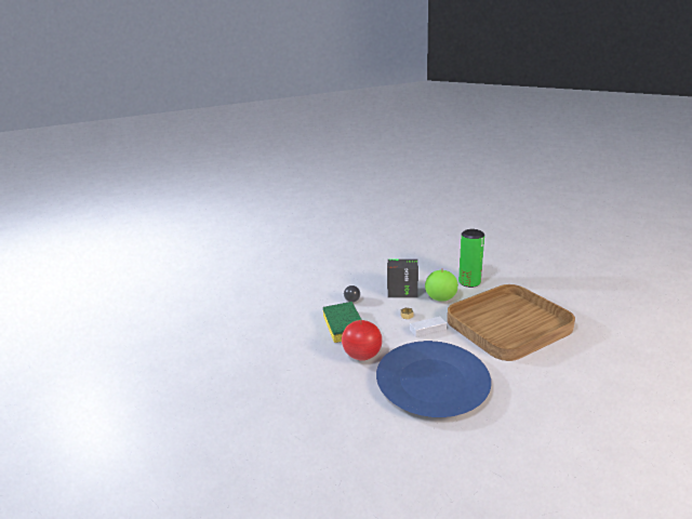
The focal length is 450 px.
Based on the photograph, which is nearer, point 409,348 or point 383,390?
point 383,390

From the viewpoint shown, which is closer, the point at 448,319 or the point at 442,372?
the point at 442,372

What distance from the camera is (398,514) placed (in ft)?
1.896

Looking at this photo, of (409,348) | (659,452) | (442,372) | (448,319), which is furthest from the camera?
(448,319)

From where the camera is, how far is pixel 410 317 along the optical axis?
0.973 meters

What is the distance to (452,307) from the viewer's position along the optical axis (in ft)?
3.171

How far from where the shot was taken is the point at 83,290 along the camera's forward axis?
118.7cm

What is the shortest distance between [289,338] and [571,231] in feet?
3.011

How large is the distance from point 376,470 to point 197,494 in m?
0.251

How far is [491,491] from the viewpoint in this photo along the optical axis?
0.598 m

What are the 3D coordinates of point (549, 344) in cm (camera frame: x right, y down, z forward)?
(39.4, 16.4, 86.7)

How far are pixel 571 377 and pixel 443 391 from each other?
0.748 feet

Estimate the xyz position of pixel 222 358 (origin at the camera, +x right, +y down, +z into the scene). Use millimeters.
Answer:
(-246, 196, 890)

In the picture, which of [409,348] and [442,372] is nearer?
[442,372]

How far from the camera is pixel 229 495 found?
61.6 cm

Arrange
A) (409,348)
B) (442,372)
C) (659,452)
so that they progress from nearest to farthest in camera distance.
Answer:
(659,452) → (442,372) → (409,348)

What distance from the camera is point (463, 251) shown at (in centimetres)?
104.7

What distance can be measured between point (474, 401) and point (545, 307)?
35.0cm

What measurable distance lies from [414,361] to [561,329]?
0.970ft

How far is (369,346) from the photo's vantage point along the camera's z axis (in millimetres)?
821

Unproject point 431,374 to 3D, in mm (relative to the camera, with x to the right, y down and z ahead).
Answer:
(154, 207, 805)

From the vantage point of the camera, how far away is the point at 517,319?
3.095 ft

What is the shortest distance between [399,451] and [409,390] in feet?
0.410
